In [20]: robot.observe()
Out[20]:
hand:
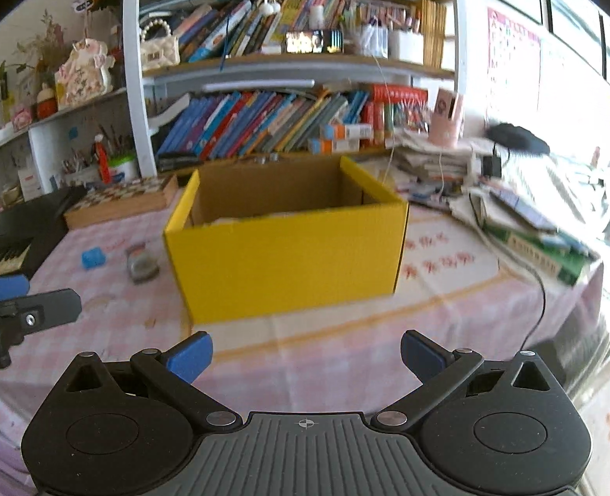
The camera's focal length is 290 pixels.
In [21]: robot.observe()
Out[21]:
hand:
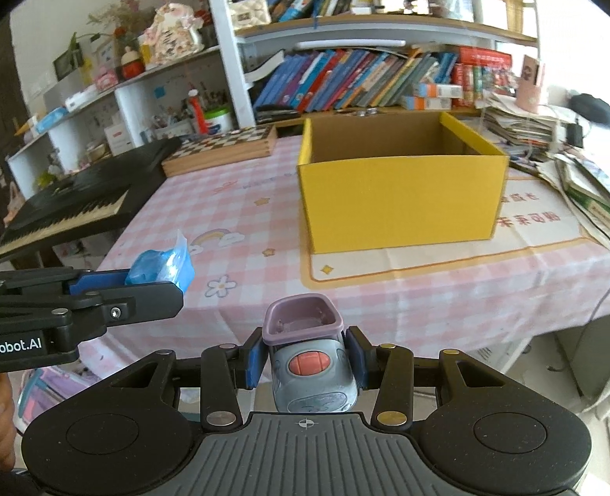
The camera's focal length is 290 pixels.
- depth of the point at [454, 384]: 6.3 centimetres
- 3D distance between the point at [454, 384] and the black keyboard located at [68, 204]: 99.4 centimetres
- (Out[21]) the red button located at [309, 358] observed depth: 10.6 centimetres
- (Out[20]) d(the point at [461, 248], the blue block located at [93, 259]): 60.9 centimetres
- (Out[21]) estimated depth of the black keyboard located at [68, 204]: 67.4 centimetres
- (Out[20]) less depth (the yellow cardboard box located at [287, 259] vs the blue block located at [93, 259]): the yellow cardboard box
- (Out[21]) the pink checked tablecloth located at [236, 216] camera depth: 46.1 centimetres
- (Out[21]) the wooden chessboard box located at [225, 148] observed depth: 64.3 centimetres
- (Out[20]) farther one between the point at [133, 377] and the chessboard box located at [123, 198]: the chessboard box located at [123, 198]
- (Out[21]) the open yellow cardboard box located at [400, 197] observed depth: 29.7 centimetres
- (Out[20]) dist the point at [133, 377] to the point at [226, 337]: 22.5 centimetres
